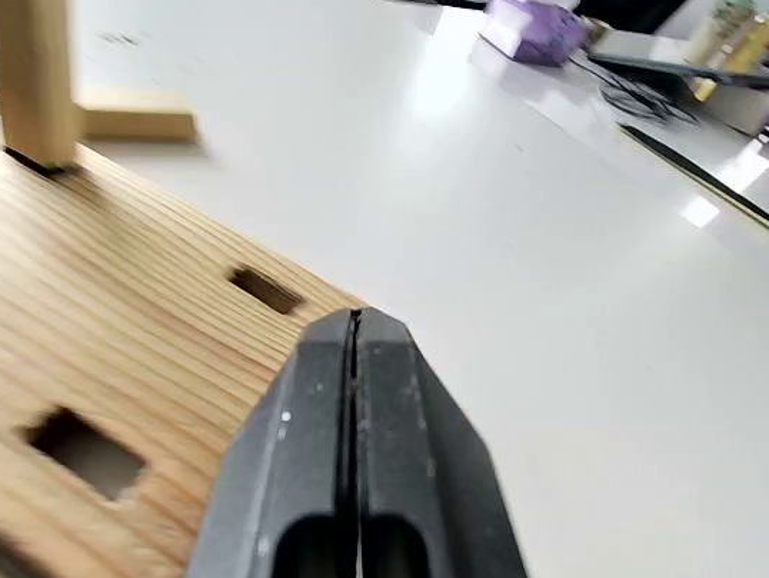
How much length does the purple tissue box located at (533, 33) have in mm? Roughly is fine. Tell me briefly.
End to end, the purple tissue box located at (533, 33) spans about 142 mm.
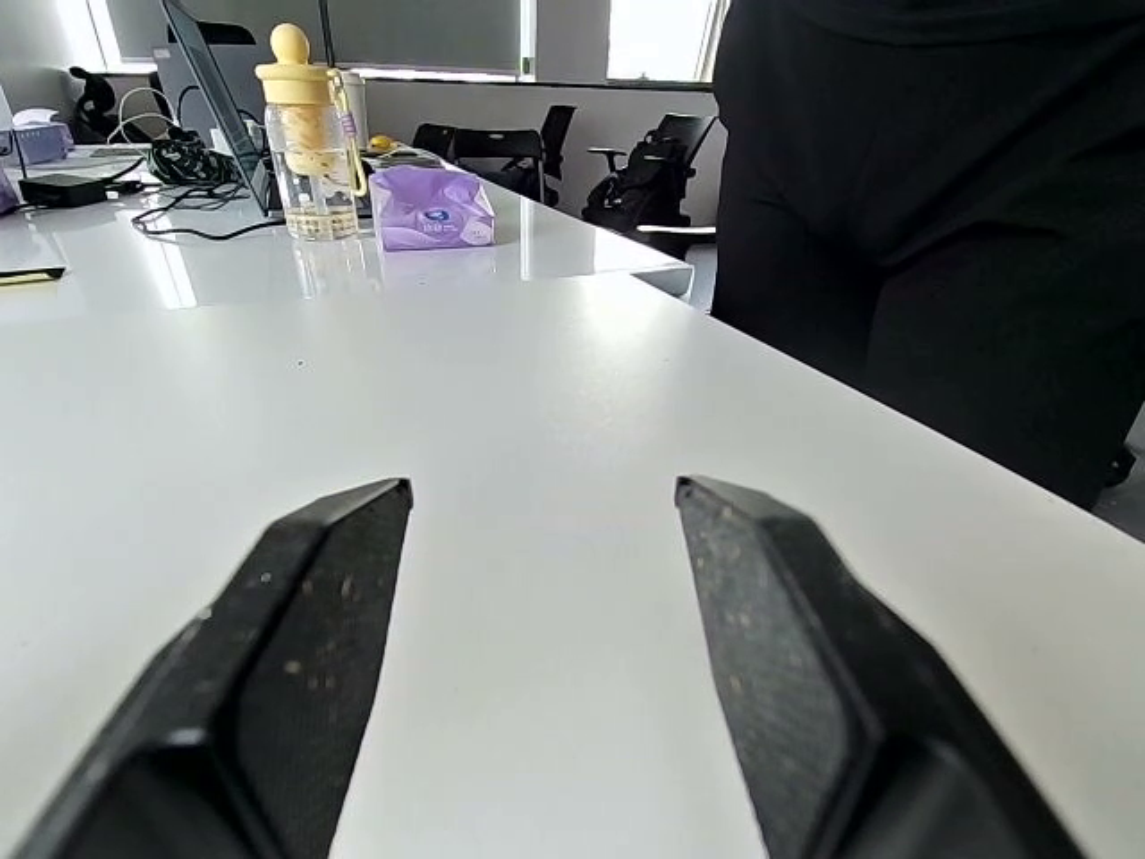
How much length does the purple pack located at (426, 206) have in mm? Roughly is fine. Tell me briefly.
End to end, the purple pack located at (426, 206) spans about 119 mm.
